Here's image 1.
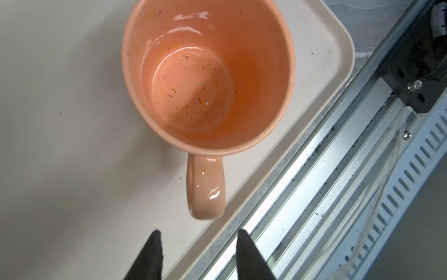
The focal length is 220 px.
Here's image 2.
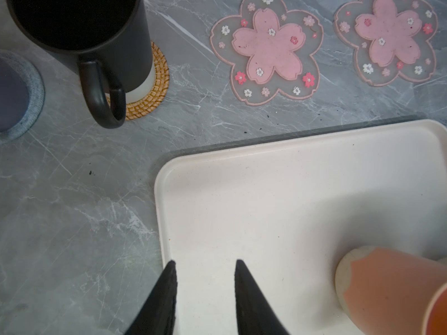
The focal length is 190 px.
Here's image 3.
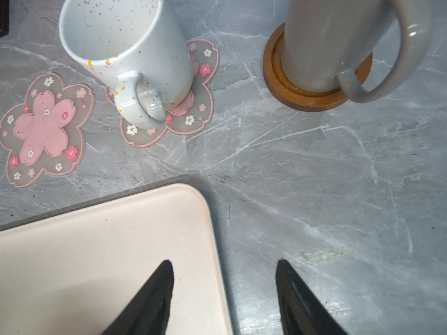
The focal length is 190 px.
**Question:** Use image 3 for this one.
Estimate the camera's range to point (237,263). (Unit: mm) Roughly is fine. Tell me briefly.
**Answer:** Roughly 189 mm.

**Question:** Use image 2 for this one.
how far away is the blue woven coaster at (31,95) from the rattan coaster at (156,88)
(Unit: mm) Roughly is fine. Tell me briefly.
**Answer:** roughly 145 mm

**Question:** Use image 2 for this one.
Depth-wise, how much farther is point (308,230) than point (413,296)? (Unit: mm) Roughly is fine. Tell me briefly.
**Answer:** 81 mm more distance.

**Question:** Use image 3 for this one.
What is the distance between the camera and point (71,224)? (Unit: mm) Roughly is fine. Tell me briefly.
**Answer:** Estimated at 225 mm.

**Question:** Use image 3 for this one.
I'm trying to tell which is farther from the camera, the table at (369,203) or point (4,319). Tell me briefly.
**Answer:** Point (4,319).

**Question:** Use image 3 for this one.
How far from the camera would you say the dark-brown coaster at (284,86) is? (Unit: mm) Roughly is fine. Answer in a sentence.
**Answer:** The camera is 199 mm from the dark-brown coaster at (284,86).

